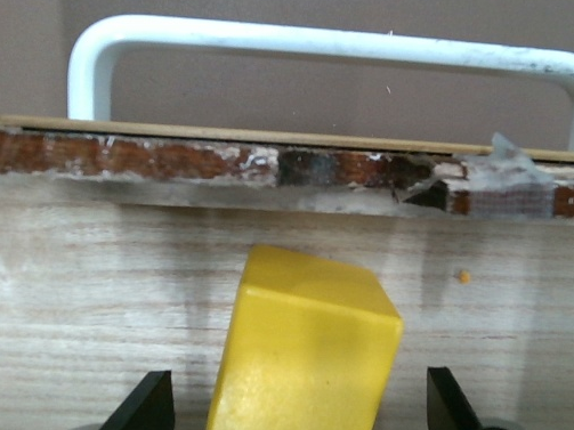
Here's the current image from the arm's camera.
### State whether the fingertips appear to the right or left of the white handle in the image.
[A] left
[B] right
[B] right

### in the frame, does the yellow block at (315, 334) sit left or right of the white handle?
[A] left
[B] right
[B] right

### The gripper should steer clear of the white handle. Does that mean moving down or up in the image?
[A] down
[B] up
[A] down

